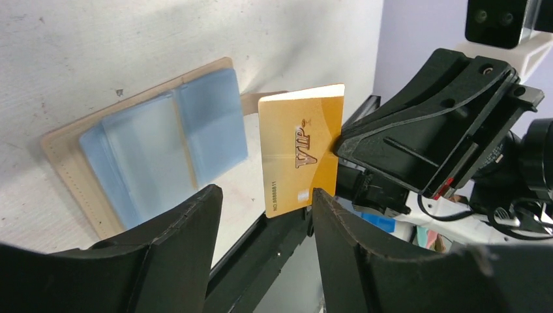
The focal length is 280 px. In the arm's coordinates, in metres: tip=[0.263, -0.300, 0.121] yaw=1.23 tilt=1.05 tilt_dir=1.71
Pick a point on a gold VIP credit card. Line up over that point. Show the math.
Gold VIP credit card: pixel (300, 114)
Going straight down, the gripper lands at: (145, 146)
Error right in the image ≈ 0.039 m
Error up in the image ≈ 0.032 m
Image right, in the arm's axes = (cos(yaw), sin(yaw)) = (cos(1.23), sin(1.23)) = (0.334, 0.942)
Image up, in the arm's axes = (-sin(yaw), cos(yaw)) = (-0.942, 0.334)
Move = error right × image right + error up × image up = 0.039 × (0.334, 0.942) + 0.032 × (-0.942, 0.334) = (-0.017, 0.047) m
Goal = tip + move = (0.263, -0.300) + (-0.017, 0.047) = (0.246, -0.253) m
Length of the move = √((-0.017)² + 0.047²) = 0.050 m
Lined up before the move (within 0.02 m)? 0.050 ≥ 0.02, so no
